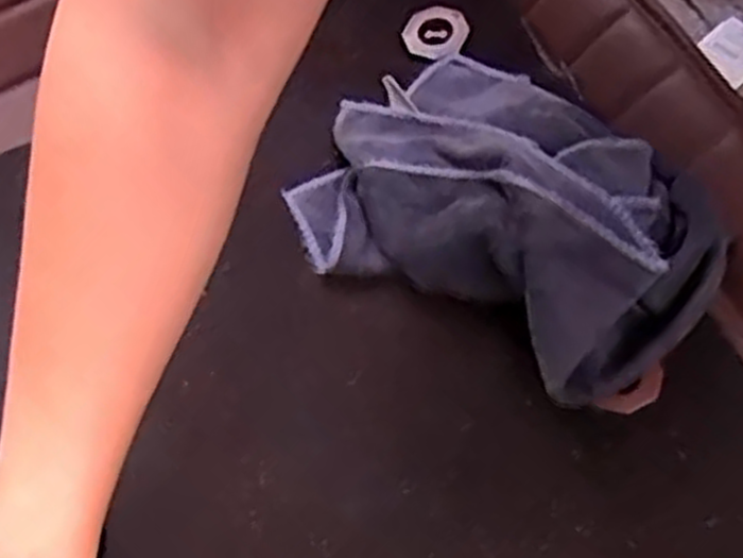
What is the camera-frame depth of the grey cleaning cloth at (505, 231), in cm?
46.6
